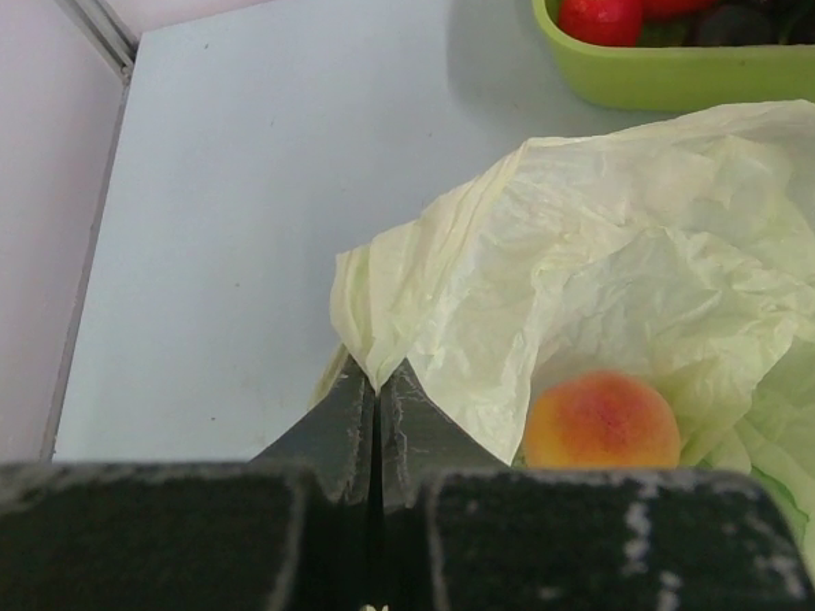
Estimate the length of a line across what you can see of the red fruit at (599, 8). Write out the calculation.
Physical size ≈ 5.9 cm
Endpoints: (560, 8), (641, 8)
Size in the image = 641 - 560 = 81 px
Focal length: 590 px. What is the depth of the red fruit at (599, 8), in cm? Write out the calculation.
Depth = focal length × physical size / size in the image = 590 × 5.9 / 81 = 43.0 cm
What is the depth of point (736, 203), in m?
0.282
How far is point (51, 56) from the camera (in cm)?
57.2
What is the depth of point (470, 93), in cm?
50.4
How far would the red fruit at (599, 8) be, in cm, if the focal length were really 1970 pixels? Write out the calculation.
Depth = focal length × physical size / size in the image = 1970 × 5.9 / 81 = 143.5 cm
